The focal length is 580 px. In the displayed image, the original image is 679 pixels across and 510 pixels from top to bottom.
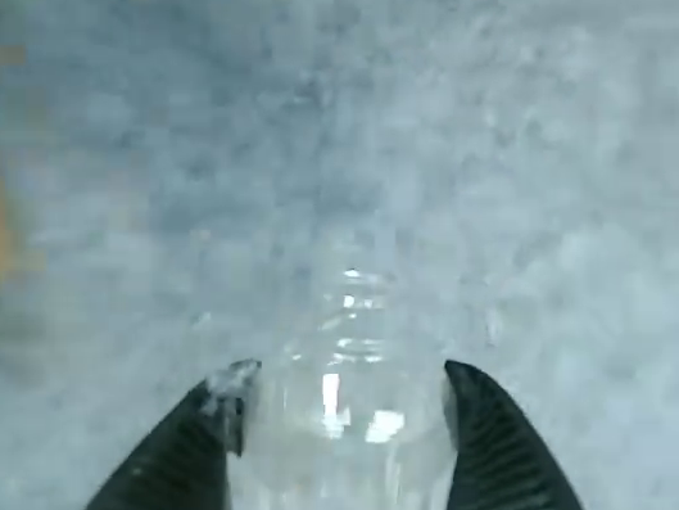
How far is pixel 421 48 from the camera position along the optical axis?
0.431 ft

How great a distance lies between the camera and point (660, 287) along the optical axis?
150mm

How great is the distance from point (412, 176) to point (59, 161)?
87 mm

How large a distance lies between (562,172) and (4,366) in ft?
0.53

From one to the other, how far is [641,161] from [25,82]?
147 millimetres

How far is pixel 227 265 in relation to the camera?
6.06 inches

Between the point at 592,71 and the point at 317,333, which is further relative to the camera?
the point at 317,333

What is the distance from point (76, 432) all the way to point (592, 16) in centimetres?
17.8

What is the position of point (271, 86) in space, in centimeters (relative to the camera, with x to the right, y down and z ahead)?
(-1.6, -3.9, 13.7)

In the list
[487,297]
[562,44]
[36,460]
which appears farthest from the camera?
[36,460]

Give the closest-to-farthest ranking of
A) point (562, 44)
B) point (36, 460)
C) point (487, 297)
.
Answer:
point (562, 44), point (487, 297), point (36, 460)

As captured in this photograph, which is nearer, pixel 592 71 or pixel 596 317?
pixel 592 71

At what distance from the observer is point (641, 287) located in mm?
150

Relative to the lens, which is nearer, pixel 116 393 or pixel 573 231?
pixel 573 231

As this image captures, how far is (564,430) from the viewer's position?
0.552 ft

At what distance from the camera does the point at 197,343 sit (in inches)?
6.43

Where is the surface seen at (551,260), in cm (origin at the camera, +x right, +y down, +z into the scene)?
(5.5, 0.1, 14.9)

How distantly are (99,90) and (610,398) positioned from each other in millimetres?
158

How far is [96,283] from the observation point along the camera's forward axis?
0.519 ft

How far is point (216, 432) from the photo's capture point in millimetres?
99

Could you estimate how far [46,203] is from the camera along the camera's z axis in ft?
0.49

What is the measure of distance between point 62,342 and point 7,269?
0.03m

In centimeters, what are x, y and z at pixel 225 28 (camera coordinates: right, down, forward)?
(-2.5, -5.0, 13.2)
